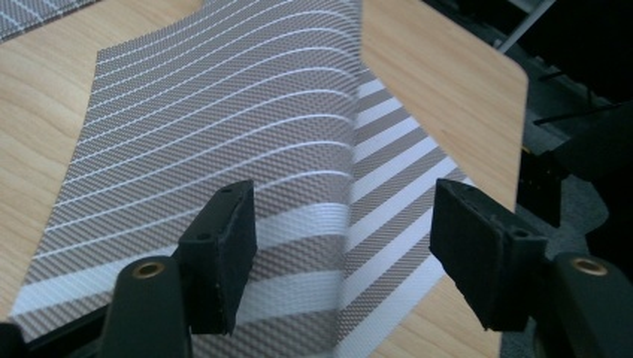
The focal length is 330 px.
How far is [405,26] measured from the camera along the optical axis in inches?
13.59

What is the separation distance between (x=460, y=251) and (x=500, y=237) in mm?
17

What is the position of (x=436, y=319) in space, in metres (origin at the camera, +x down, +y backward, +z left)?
(0.085, -0.194, -0.073)

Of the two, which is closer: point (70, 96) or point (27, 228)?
point (27, 228)

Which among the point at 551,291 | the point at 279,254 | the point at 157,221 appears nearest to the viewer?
the point at 551,291

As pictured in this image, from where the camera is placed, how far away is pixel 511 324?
0.071 m

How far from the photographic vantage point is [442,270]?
0.211m

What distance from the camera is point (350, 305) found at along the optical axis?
181 millimetres

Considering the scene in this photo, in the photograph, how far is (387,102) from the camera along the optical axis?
274 millimetres

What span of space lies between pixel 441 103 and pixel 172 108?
0.228 meters

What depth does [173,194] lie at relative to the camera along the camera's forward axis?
6.52 inches

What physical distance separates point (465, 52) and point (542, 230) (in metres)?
1.160

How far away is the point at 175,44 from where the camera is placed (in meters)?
0.224

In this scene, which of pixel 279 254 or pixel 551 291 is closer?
pixel 551 291

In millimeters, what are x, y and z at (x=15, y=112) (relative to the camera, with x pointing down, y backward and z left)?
(-35, -172, 160)

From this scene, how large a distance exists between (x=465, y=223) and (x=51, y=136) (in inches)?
8.00

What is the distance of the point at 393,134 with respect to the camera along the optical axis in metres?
0.258
